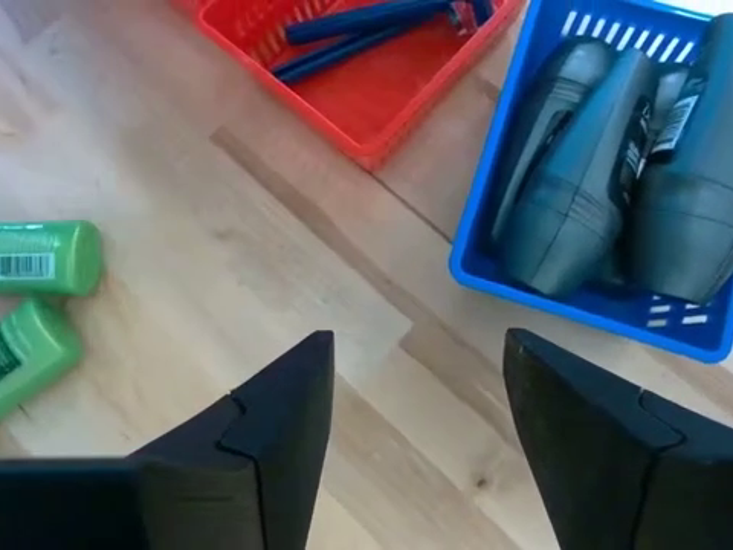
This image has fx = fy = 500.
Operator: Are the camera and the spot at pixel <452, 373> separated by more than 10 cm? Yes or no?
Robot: Yes.
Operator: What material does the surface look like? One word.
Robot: Wood
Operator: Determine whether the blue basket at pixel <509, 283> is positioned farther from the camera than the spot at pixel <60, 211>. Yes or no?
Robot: No.
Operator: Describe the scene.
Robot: A black two-fingered gripper is held open over a light wood-patterned surface. A blue basket on the right holds dark grey-teal bottles, and a red basket at the top holds some slim blue items. Two green bottles lie at the left edge.
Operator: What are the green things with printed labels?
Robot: Plastic bottles
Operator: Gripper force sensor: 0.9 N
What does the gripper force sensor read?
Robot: 0.9 N
